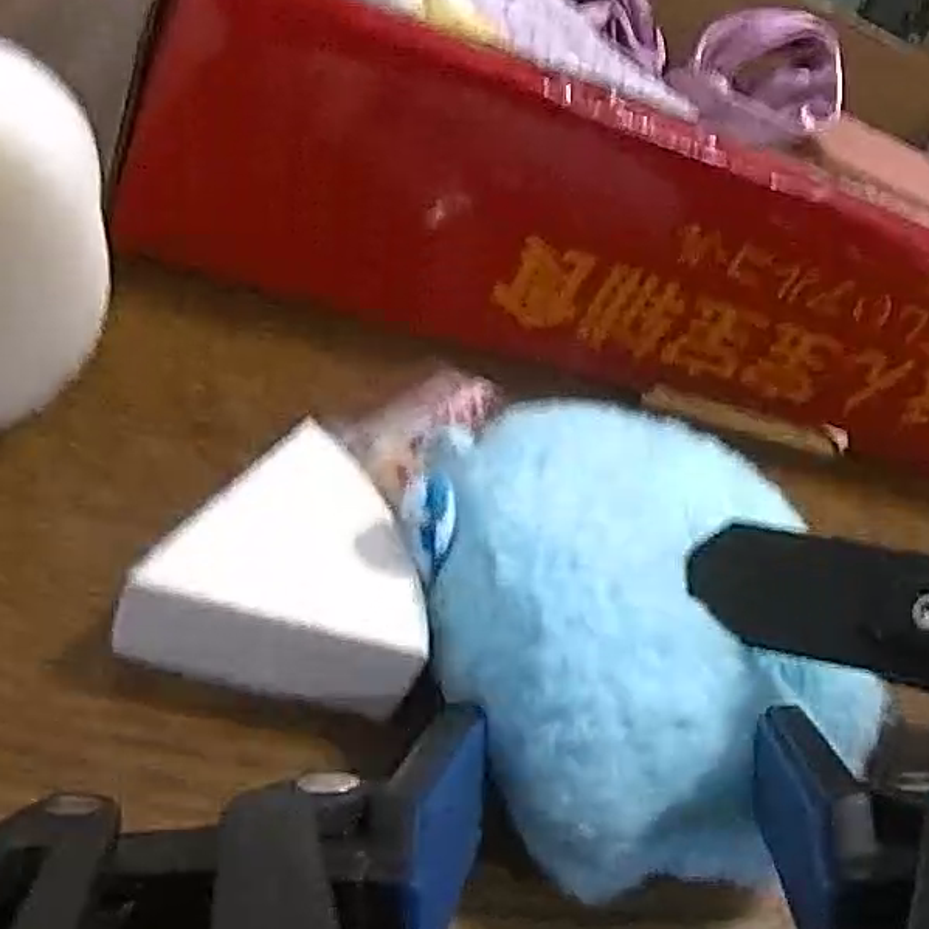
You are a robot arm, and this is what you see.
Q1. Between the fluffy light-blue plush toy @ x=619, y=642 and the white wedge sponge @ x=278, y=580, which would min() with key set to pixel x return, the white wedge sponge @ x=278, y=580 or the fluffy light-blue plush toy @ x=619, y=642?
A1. the white wedge sponge

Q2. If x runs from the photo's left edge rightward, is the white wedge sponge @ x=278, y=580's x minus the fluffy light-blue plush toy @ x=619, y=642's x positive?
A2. no

